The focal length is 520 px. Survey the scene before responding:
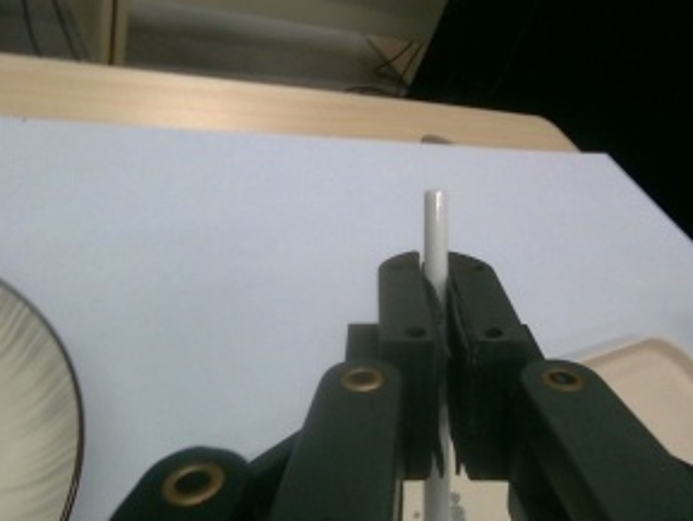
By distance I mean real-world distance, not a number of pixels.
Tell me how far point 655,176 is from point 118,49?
134.9cm

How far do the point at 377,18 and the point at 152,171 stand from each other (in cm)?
155.9

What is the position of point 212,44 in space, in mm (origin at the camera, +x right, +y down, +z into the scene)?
(-427, -692, 1699)

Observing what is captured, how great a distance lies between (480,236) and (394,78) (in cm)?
186.6

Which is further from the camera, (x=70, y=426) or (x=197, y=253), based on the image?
(x=197, y=253)

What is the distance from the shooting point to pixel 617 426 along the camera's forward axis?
2.34 inches

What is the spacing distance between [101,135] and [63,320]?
136 millimetres

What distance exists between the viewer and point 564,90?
1275mm

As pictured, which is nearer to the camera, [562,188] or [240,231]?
[240,231]

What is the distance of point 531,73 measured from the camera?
1363 millimetres

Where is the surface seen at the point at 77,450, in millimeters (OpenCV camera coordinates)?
(-88, 62, 175)

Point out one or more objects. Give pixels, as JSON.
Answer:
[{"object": "chopstick", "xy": [430, 224]}]

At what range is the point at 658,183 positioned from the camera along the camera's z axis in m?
1.067

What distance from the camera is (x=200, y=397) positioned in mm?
238

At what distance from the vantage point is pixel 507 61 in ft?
4.685

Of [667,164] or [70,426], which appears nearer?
[70,426]

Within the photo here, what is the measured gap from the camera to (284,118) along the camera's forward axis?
455 millimetres

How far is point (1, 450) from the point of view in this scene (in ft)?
0.620
